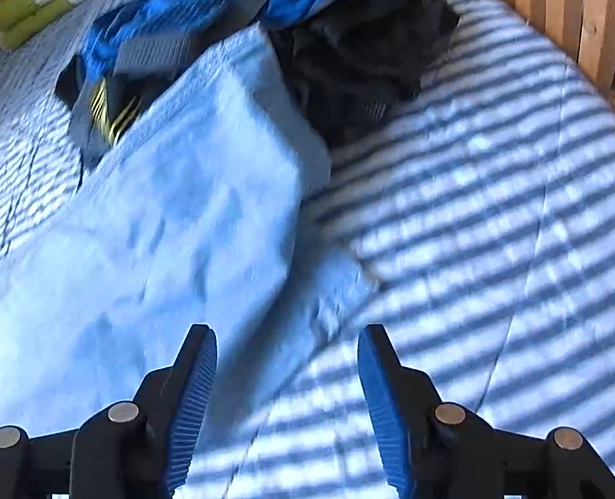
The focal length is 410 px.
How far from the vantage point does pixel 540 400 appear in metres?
0.190

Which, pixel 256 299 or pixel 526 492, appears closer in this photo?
pixel 526 492

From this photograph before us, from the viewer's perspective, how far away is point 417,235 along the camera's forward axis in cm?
25.9

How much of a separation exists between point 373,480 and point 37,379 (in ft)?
0.942

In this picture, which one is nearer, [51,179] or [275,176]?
[275,176]

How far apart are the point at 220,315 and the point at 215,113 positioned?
0.129 meters

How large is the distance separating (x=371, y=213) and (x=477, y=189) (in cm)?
7.5

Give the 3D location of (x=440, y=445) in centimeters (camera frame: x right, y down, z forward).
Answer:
(2.7, 3.9, 7.2)

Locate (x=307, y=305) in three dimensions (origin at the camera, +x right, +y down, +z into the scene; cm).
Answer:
(0.0, 3.5, 25.6)

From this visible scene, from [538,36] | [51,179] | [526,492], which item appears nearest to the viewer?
[526,492]

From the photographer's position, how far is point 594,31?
24.6 centimetres

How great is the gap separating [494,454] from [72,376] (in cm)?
31.4

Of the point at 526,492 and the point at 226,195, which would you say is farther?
the point at 226,195

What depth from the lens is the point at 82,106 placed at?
1.173 feet

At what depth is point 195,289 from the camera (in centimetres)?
26.2

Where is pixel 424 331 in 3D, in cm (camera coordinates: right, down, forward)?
(6.8, 4.8, 23.1)

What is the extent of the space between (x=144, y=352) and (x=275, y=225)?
0.424 feet

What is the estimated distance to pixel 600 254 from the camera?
211mm

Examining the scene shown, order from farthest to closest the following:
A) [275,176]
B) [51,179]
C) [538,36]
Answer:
[51,179] > [538,36] > [275,176]

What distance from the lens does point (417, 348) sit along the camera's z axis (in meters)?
0.228

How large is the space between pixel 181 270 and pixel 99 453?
21.3 cm

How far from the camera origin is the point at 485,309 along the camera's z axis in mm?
224

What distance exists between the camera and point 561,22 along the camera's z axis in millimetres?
284
